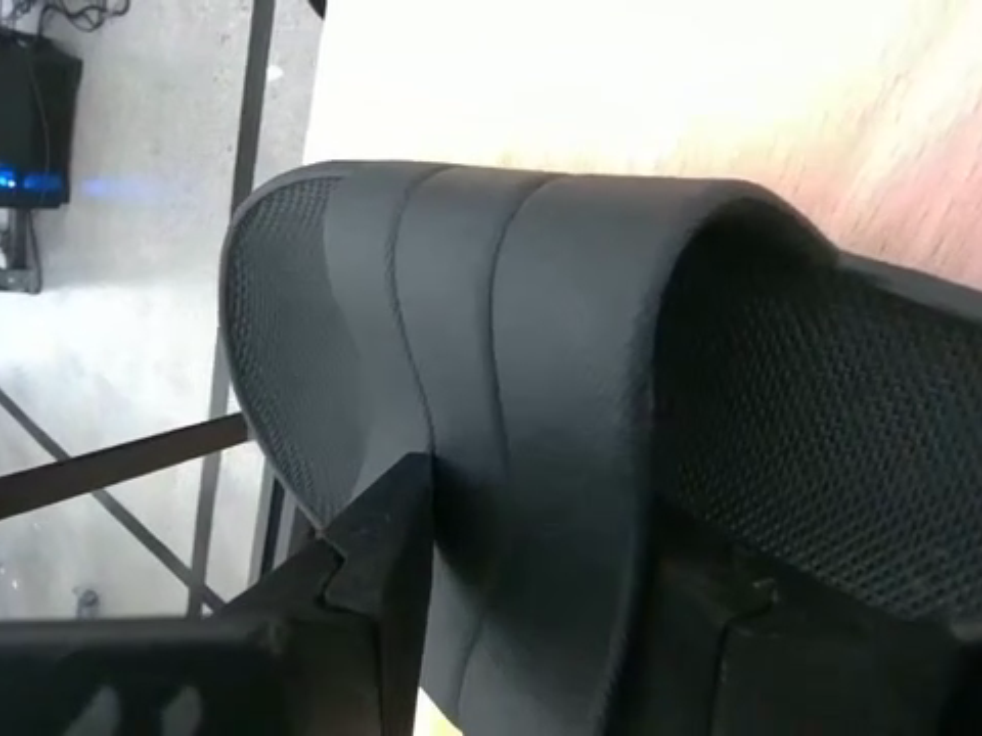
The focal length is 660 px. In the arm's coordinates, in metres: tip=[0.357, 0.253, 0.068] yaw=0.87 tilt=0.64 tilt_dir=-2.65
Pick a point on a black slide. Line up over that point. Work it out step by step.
Black slide: at (569, 389)
Spot straight below the gripper: (512, 489)
Gap right in the picture ≈ 0.019 m
Gap up in the picture ≈ 0.020 m
Picture right, in the arm's axes = (cos(yaw), sin(yaw)) = (cos(0.87), sin(0.87)) = (0.645, 0.764)
Picture up, in the arm's axes = (-sin(yaw), cos(yaw)) = (-0.764, 0.645)
Move = gap right × picture right + gap up × picture up = 0.019 × (0.645, 0.764) + 0.020 × (-0.764, 0.645) = (-0.003, 0.027) m
Target = tip + move = (0.357, 0.253) + (-0.003, 0.027) = (0.354, 0.280) m
Distance to move = √((-0.003)² + 0.027²) = 0.027 m
Already lined up (within 0.02 m)? 0.027 ≥ 0.02, so no
